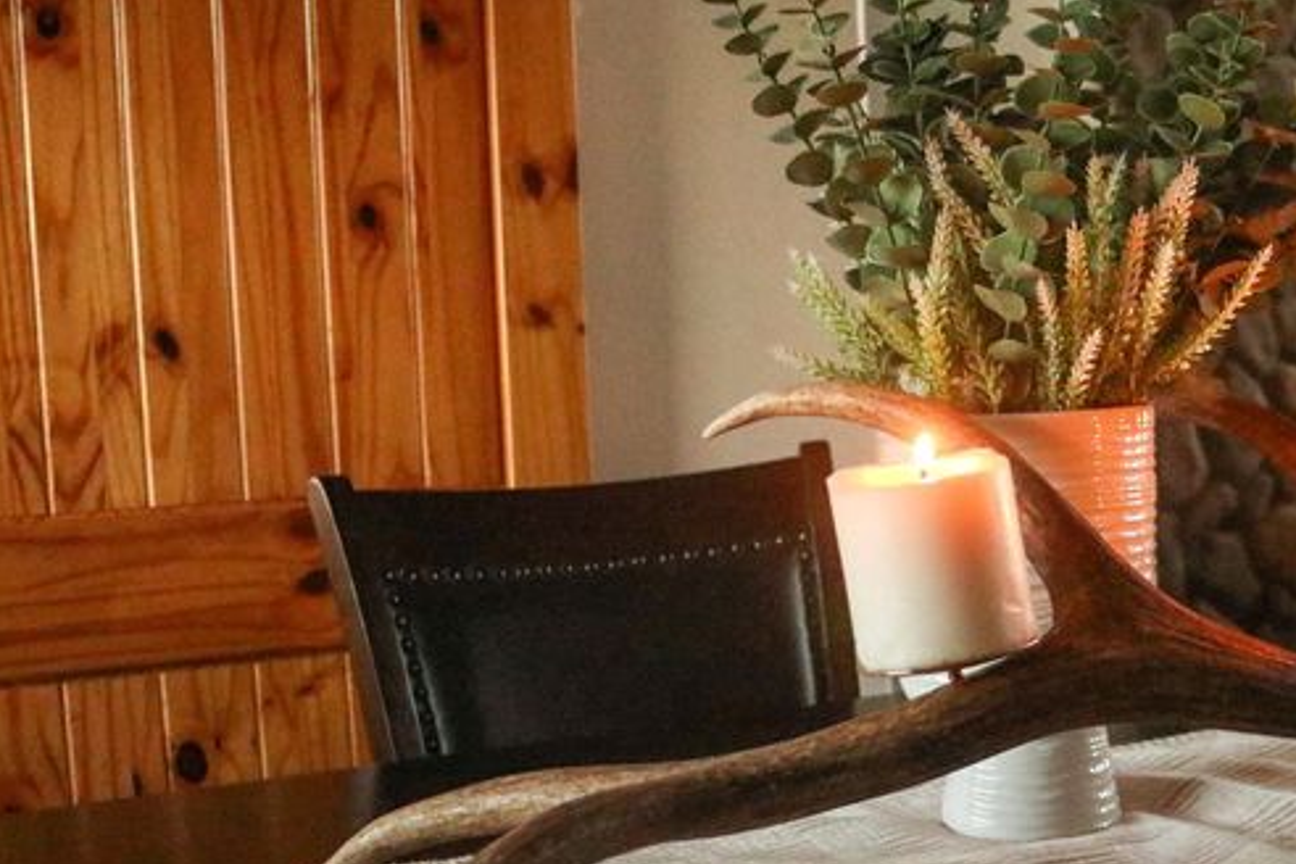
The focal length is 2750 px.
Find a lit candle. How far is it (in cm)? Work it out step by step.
Pixel: (933, 559)
Edge pixels: (915, 441), (954, 667)
Apparent size = √((954 − 915)² + (667 − 441)²) = 229 px
True size ≈ 8.2 cm
Depth = focal length × true size ÷ apparent size = 2750 × 8.2 ÷ 229 = 98.5 cm
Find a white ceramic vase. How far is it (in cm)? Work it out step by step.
Pixel: (1131, 528)
Edge pixels: (1026, 838), (1105, 412)
Apparent size = √((1105 − 1026)² + (838 − 412)²) = 433 px
True size ≈ 17.6 cm
Depth = focal length × true size ÷ apparent size = 2750 × 17.6 ÷ 433 = 111.8 cm
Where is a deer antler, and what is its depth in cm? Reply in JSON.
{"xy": [954, 733], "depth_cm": 91.0}
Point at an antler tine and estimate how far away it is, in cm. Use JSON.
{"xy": [625, 831], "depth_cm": 85.4}
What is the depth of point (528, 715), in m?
1.466
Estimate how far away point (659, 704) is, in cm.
151.1
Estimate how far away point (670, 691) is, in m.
1.516
